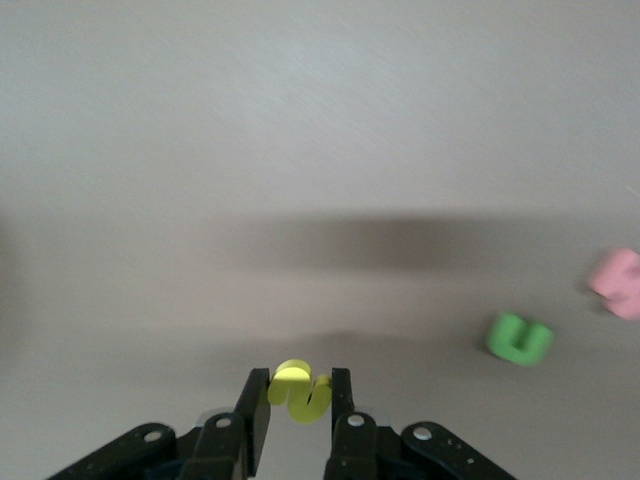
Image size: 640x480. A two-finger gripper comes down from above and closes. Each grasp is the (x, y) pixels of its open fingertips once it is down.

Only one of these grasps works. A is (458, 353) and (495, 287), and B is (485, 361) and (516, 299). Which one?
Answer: B

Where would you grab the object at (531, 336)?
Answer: [[496, 372], [536, 299]]

